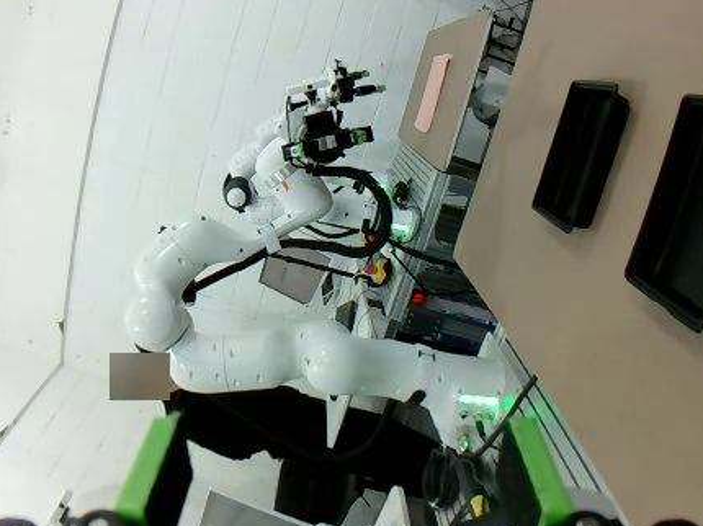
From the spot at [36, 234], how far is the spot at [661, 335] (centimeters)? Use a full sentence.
The Euclidean distance from the spot at [36, 234] to the spot at [661, 335] measures 376.2 centimeters.

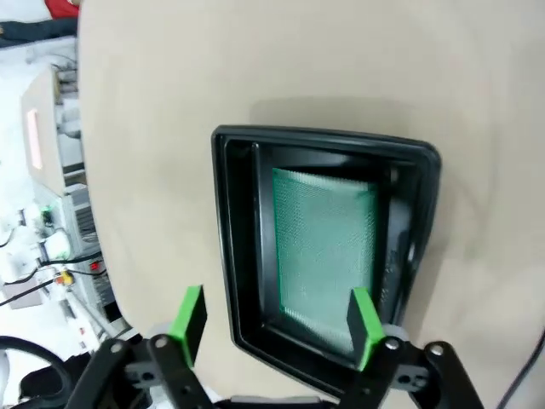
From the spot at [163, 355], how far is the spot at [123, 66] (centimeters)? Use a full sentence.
The Euclidean distance from the spot at [163, 355] to the spot at [123, 66] measures 32.5 centimeters.

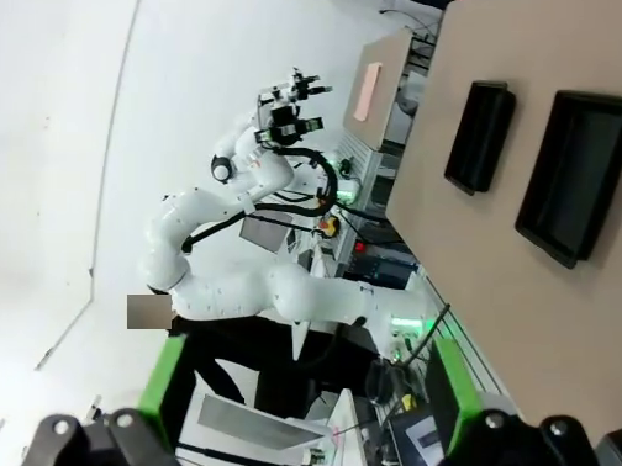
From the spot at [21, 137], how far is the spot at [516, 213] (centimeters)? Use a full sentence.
The Euclidean distance from the spot at [21, 137] to the spot at [516, 213] measures 389.3 centimeters.

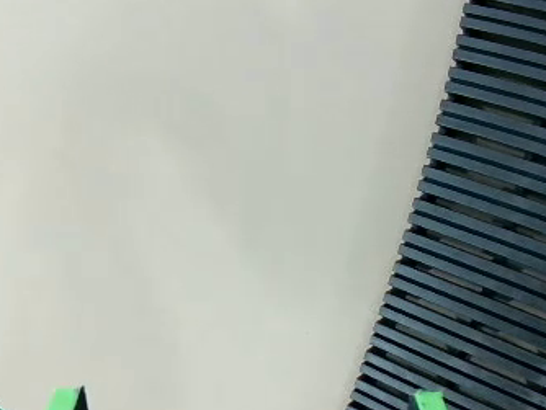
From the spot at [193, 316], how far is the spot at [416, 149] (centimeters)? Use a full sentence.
The Euclidean distance from the spot at [193, 316] to the spot at [416, 149] measures 17.8 centimeters.

